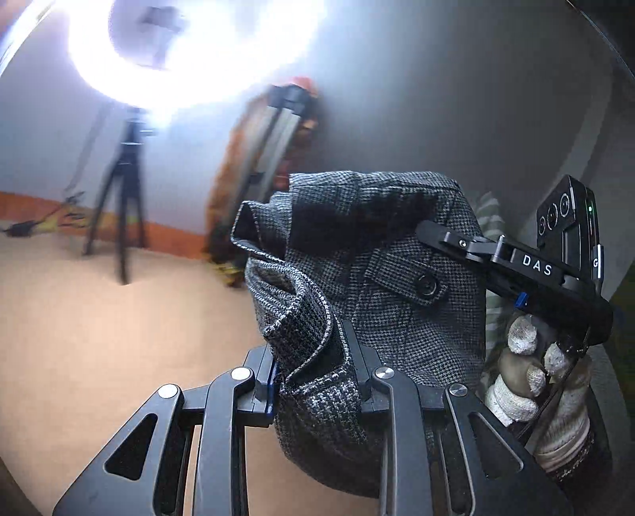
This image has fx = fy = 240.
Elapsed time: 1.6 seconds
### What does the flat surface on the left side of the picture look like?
A plain tan surface

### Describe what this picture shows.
Black gripper jaws hold a bunched grey patterned cloth with a button, while a gloved hand holds another black device on the right and a bright ring light stands in the background.

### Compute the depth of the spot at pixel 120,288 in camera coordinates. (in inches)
approximately 9.0 inches

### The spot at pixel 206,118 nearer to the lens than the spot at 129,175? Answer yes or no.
no

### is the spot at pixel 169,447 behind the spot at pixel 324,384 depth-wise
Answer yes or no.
no

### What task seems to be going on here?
Grippers are handling a piece of patterned fabric, possibly a garment.

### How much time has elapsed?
1.6 seconds

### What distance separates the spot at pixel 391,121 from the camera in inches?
approximately 13.6 inches

